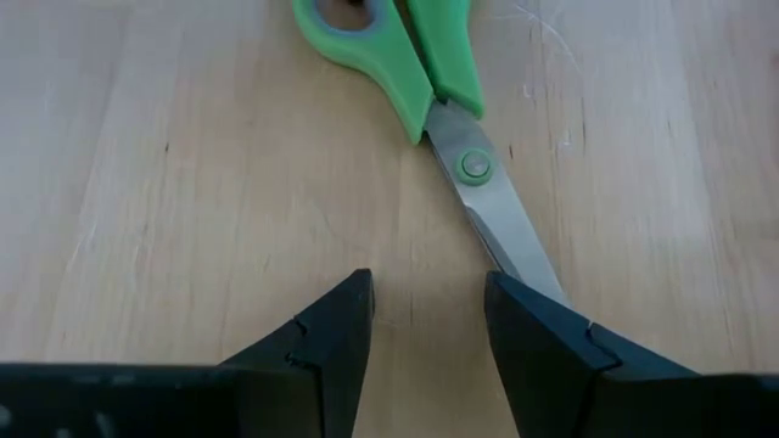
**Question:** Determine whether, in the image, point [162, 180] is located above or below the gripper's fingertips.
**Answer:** In the image, point [162, 180] is above the gripper's fingertips.

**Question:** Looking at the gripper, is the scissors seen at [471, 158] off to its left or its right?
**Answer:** It's right for the scissors seen at [471, 158].

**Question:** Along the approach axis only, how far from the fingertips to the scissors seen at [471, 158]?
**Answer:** 12 mm more.

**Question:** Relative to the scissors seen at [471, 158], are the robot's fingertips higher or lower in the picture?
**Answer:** The robot's fingertips are lower in the picture.

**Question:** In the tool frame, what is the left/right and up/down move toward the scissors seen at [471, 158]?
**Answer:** It's 12 mm to the right and 35 mm up in the gripper's frame.

